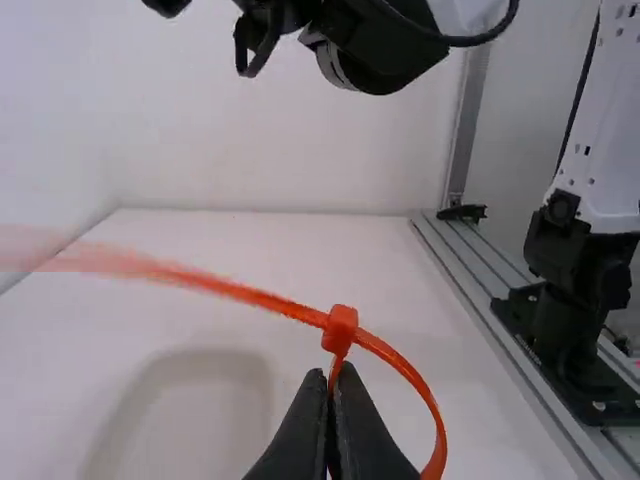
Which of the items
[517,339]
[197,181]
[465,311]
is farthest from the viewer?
[197,181]

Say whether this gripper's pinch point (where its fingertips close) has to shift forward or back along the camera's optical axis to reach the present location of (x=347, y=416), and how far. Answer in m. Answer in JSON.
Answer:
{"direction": "back", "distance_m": 0.027}

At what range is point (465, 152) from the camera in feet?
2.83

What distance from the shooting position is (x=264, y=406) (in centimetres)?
37.6

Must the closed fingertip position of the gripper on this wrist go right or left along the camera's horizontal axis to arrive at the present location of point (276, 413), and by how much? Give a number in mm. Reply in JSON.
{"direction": "left", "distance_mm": 50}

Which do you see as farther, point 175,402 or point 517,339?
point 517,339

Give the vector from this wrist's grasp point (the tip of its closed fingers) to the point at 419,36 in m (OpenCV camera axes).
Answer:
(0.053, -0.155, 0.131)

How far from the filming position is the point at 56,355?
435mm

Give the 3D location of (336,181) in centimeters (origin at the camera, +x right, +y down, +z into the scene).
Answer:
(1.8, -14.5, 91.5)

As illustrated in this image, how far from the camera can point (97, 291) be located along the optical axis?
22.28 inches

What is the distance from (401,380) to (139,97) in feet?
2.52

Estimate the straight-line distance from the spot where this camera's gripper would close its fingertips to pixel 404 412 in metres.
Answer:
0.33

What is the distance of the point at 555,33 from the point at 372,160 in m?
0.44

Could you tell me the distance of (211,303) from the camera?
552 millimetres

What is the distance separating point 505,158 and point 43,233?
36.51 inches

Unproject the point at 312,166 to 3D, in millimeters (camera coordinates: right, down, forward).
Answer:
(-37, -177, 898)

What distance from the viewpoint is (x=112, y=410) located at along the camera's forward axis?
0.33 meters

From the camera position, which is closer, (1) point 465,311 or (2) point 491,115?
(1) point 465,311

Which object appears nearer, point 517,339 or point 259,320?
point 517,339

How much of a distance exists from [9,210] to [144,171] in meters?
0.33

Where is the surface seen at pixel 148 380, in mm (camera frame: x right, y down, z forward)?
(-174, 132, 375)

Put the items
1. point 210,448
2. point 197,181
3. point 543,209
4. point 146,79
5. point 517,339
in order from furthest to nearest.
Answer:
point 197,181 → point 146,79 → point 517,339 → point 543,209 → point 210,448

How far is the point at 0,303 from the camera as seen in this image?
52.7 centimetres

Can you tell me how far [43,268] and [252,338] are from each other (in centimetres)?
39.6

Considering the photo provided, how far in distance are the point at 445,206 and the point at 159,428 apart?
0.74m

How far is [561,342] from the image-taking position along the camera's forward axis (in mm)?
393

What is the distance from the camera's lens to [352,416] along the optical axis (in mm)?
67
